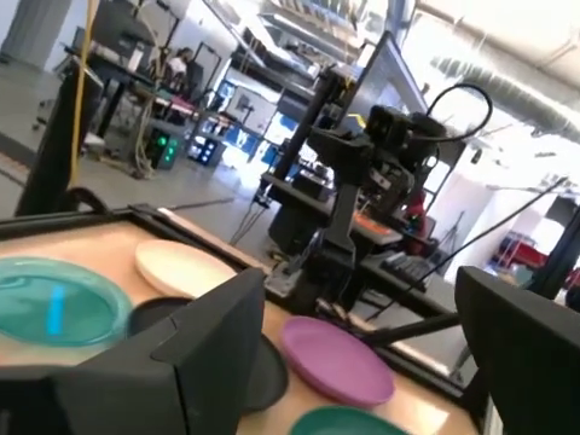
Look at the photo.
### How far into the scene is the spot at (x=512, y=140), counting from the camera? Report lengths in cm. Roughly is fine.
about 444 centimetres

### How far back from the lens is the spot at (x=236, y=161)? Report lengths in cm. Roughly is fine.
about 517 centimetres

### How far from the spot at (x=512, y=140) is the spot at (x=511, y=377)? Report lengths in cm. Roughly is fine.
about 517 centimetres

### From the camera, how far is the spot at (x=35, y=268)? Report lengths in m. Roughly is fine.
about 0.48 metres

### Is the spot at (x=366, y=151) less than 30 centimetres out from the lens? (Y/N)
N

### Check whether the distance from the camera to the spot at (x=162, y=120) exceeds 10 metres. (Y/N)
N

